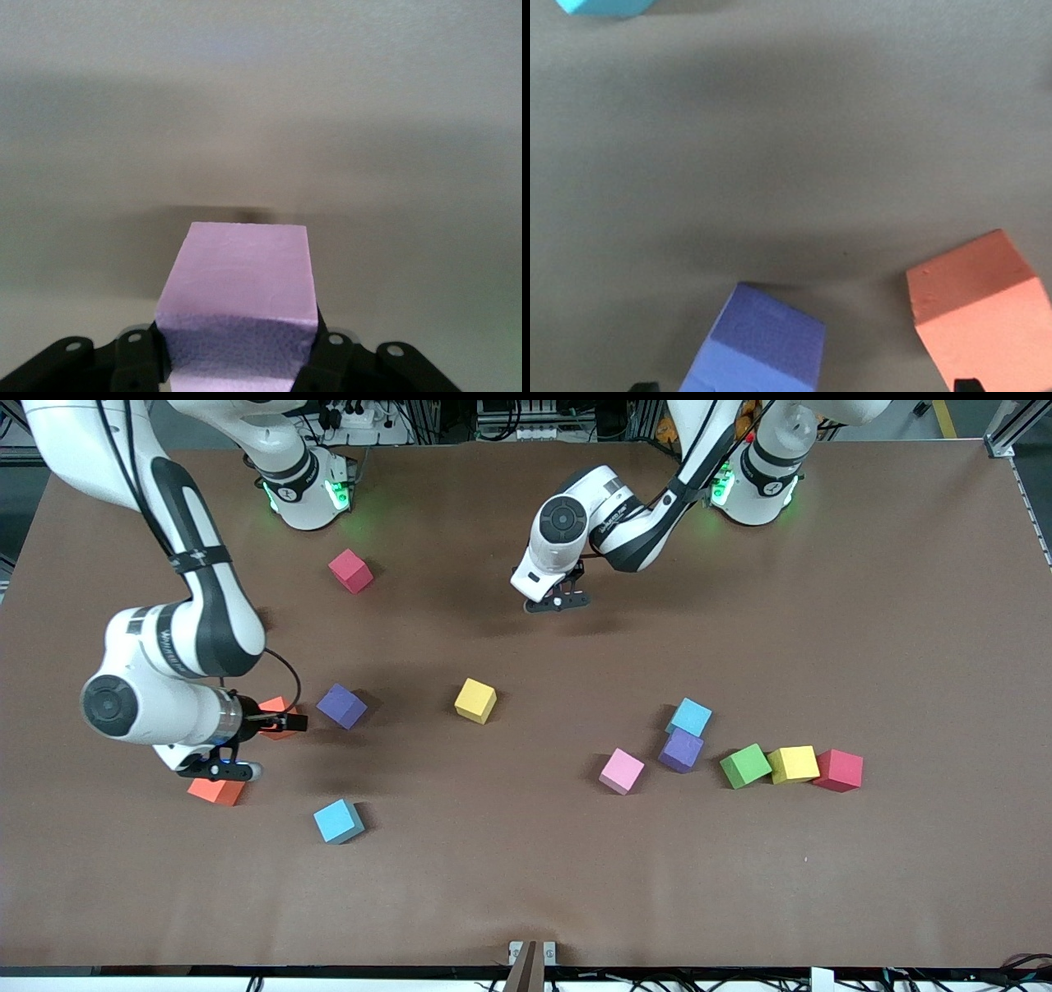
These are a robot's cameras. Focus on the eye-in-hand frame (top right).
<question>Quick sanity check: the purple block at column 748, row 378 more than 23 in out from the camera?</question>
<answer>No.</answer>
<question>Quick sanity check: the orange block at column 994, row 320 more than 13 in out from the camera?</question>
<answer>No.</answer>
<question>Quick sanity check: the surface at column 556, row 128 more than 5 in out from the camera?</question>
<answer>Yes.</answer>
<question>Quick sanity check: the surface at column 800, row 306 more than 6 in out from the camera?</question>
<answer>Yes.</answer>
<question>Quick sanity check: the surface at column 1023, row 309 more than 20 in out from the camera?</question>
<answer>No.</answer>
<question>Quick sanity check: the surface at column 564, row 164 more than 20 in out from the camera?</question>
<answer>No.</answer>
